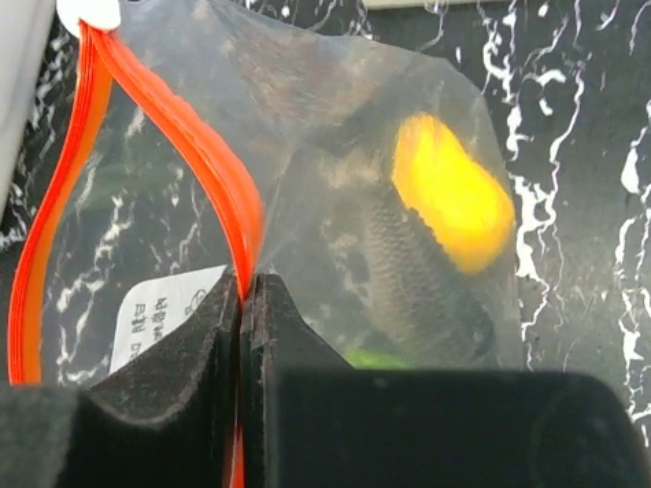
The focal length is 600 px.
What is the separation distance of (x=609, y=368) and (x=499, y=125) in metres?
0.160

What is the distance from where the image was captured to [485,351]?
36.7cm

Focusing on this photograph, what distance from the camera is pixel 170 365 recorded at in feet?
0.292

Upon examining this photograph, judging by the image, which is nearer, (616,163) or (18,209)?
(616,163)

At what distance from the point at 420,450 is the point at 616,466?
0.010m

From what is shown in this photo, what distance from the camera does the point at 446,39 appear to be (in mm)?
414

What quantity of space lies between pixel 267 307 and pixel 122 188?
1.321 feet

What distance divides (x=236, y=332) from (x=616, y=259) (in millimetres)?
297

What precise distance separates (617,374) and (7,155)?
1.653 feet

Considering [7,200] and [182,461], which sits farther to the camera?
[7,200]

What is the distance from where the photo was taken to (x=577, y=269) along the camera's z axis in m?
0.365

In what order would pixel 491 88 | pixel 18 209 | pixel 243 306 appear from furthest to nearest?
pixel 18 209, pixel 491 88, pixel 243 306

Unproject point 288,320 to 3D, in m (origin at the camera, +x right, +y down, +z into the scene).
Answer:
(-0.007, 0.014, 0.113)

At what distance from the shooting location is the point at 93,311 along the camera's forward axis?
0.473m

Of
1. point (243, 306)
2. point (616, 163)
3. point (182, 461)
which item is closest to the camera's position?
point (182, 461)

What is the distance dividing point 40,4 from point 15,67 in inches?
2.73

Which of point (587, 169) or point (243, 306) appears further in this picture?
point (587, 169)

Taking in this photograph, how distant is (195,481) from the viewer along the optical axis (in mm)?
73

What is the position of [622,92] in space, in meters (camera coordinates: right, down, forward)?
(0.180, -0.093, 0.372)

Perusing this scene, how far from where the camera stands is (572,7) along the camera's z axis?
39.0 centimetres

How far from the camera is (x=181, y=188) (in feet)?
1.521

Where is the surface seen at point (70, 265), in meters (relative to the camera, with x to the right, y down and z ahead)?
(-0.217, 0.018, 0.489)

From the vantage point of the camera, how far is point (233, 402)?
125mm
